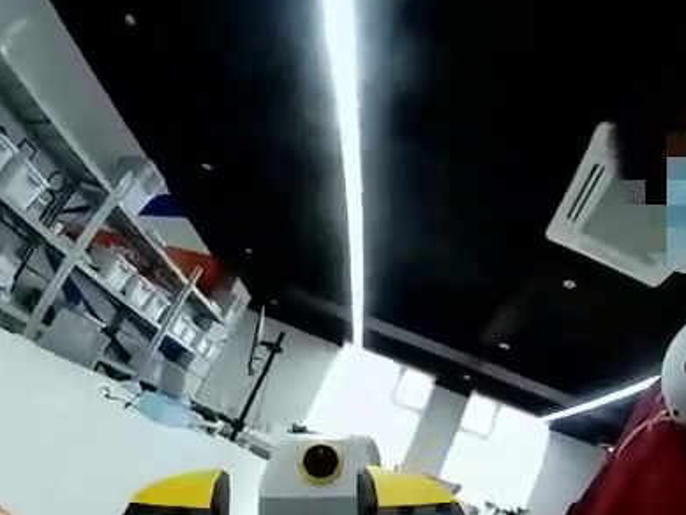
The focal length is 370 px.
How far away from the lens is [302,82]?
2.117 metres

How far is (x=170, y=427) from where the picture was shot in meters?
1.136

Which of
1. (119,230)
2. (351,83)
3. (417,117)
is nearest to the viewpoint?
(351,83)

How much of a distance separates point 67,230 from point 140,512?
2931mm

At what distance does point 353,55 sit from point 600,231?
1.616 meters

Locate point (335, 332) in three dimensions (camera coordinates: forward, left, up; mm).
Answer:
(5580, 99, -1131)

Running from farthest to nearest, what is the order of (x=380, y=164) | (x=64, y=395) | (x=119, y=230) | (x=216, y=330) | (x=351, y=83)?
1. (x=216, y=330)
2. (x=119, y=230)
3. (x=380, y=164)
4. (x=351, y=83)
5. (x=64, y=395)

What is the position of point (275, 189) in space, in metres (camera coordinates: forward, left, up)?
(3.216, 0.576, 0.605)

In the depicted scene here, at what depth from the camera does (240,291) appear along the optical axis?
199.55 inches

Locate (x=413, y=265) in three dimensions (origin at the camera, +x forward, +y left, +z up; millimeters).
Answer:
(3463, -663, -65)

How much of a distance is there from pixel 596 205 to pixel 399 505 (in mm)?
2119

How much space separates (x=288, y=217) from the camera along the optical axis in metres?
3.543

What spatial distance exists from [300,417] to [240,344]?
141.6cm

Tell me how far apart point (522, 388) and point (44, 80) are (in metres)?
6.234

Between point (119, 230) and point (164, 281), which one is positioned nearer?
point (119, 230)

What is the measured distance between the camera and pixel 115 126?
272.8cm

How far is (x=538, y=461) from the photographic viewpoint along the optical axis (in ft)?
15.306

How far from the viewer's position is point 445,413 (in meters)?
5.116

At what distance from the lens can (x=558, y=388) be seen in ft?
13.991

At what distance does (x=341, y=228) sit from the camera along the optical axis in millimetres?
3378

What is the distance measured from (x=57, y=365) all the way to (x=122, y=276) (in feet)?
6.266

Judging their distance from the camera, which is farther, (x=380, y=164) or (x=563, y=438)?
(x=563, y=438)

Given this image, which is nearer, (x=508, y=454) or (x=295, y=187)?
(x=295, y=187)
